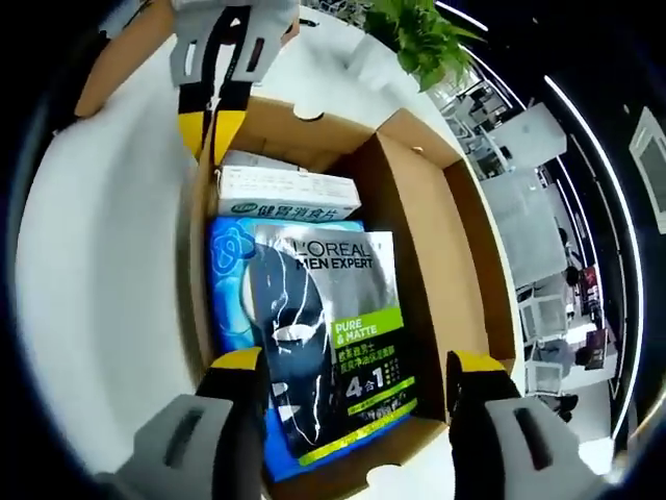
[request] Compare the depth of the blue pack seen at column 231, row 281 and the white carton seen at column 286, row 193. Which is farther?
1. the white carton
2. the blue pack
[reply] 1
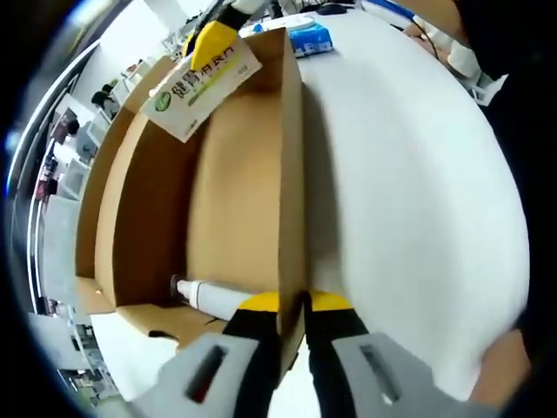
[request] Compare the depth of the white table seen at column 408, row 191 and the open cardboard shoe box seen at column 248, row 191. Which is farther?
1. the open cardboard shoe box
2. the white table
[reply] 1
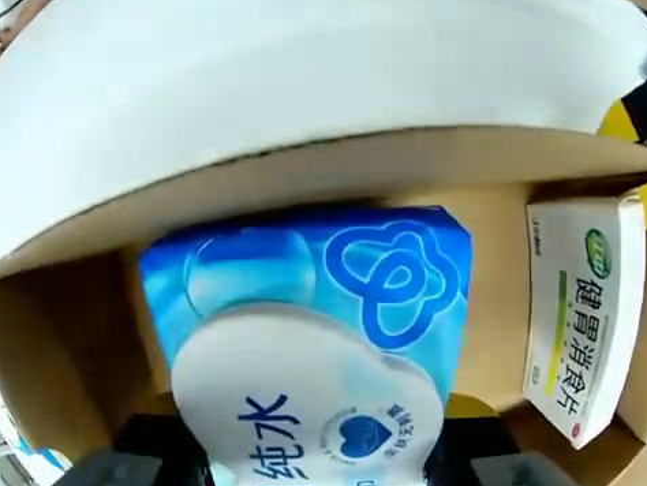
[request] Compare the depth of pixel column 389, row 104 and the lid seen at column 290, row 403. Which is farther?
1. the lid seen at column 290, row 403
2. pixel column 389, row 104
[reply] 2
